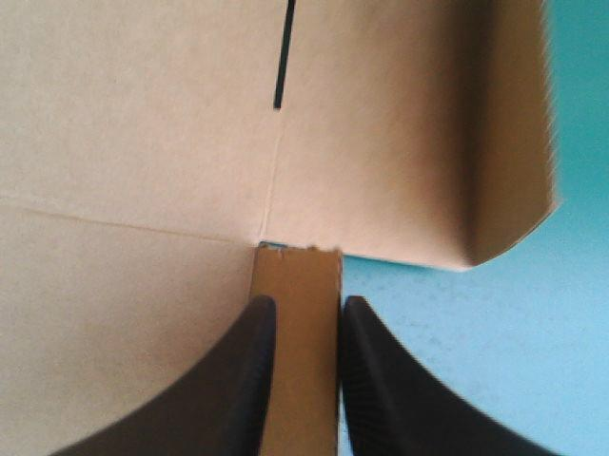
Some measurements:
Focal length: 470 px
Work out how far the spot at column 286, row 47 is from the camera's viewpoint. I need it in millimetres.
=> 235 millimetres
Quick one: the spot at column 319, row 343 or the spot at column 92, row 384, which is farther out from the camera?
=> the spot at column 92, row 384
Give the depth of the spot at column 457, row 225 relative to the camera. I need it in millimetres.
=> 249 millimetres
I'd like the distance from the camera to the spot at column 286, row 79. I need it in millimetres.
=> 232 millimetres
Distance of the spot at column 352, row 221 from the lens, in millimetres?
=> 229 millimetres
